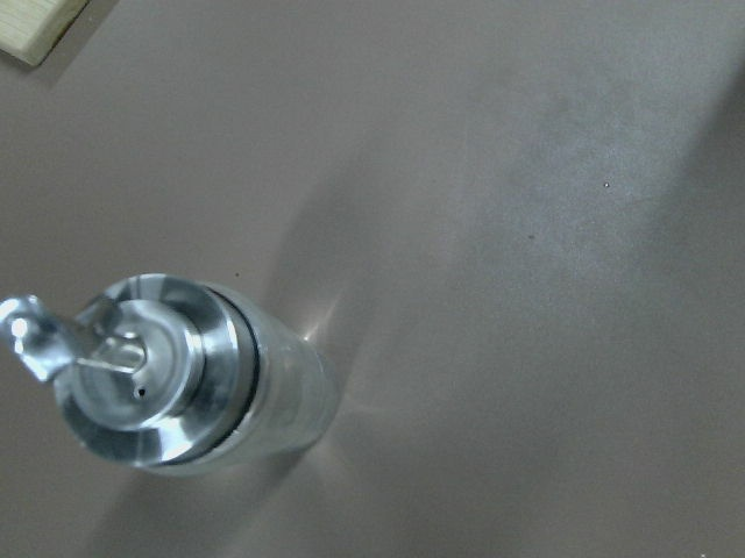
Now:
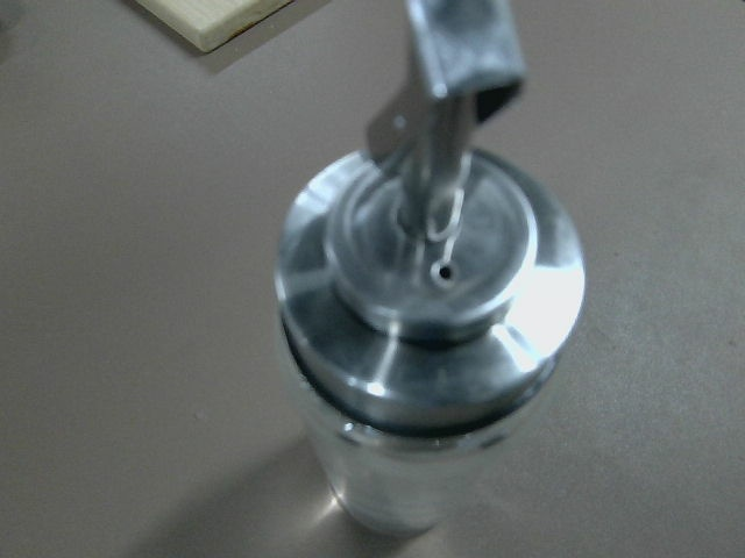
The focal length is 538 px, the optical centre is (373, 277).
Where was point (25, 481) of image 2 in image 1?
[19, 484]
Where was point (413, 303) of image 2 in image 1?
[131, 417]
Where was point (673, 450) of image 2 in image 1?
[490, 335]
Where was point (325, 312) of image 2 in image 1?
[92, 424]
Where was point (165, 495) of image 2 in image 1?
[125, 466]
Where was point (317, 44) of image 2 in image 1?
[138, 28]
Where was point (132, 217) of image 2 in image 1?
[25, 252]
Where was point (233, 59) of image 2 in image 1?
[64, 66]
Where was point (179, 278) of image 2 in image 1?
[82, 295]
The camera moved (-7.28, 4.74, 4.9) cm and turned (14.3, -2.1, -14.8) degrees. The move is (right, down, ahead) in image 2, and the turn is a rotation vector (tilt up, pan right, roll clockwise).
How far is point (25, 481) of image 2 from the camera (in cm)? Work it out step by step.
In image 1: (19, 484)
Lens distortion: small
With the camera's turn undone = (19, 484) rotated by (-14.3, 2.1, 14.8) degrees = (-54, 537)
Parallax in x = -54 - 25 = -79 px
Pixels from centre = -54 - 373 = -427 px
Depth = (focal length × move right - pixels from centre × move ahead) / parallax = (538 × (-7.28) - (-427) × 4.9) / (-79) = (-3916.64 - (-2092.3)) / (-79) = -1824.34 / (-79) = 23.1 cm
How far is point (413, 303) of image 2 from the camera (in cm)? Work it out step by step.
In image 1: (131, 417)
Lens distortion: small
With the camera's turn undone = (131, 417) rotated by (-14.3, 2.1, 14.8) degrees = (87, 496)
Parallax in x = 87 - 413 = -326 px
Pixels from centre = 87 - 373 = -286 px
Depth = (focal length × move right - pixels from centre × move ahead) / parallax = (538 × (-7.28) - (-286) × 4.9) / (-326) = (-3916.64 - (-1401.4)) / (-326) = -2515.24 / (-326) = 7.7 cm
